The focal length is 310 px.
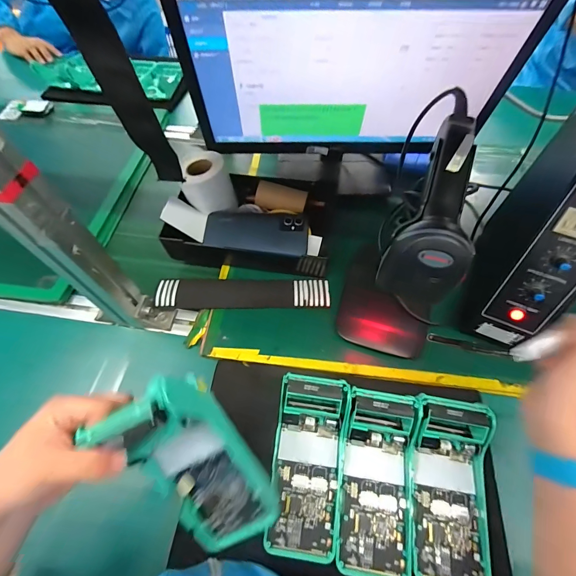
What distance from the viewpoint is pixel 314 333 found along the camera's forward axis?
0.429 metres

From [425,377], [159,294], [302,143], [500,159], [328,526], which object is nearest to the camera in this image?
[328,526]

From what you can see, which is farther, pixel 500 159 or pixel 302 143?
pixel 500 159

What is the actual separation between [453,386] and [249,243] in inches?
13.54

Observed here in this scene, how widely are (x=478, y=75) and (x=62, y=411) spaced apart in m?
0.571

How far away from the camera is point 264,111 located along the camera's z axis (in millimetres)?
464

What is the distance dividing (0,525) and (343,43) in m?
0.560

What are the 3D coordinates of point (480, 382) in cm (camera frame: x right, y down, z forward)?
(24.7, 12.1, 39.8)

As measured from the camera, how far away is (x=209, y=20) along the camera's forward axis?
359 millimetres

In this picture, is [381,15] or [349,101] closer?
[381,15]

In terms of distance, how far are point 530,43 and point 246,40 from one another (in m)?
0.337

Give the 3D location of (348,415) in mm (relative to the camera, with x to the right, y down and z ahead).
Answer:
(66, 140, 341)

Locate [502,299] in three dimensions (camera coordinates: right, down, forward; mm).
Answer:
(249, 13, 358)

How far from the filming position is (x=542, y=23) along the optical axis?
34.9cm

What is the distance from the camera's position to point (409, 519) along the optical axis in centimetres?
32.1

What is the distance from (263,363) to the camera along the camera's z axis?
1.367 ft

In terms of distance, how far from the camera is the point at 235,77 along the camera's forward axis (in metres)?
0.417

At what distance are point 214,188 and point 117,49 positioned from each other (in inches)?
12.71

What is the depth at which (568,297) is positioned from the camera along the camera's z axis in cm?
33.3

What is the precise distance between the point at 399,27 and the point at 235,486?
20.34 inches

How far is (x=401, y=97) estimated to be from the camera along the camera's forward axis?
445mm

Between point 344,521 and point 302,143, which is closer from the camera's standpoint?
point 344,521

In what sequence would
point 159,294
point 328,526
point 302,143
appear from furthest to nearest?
point 302,143 → point 159,294 → point 328,526
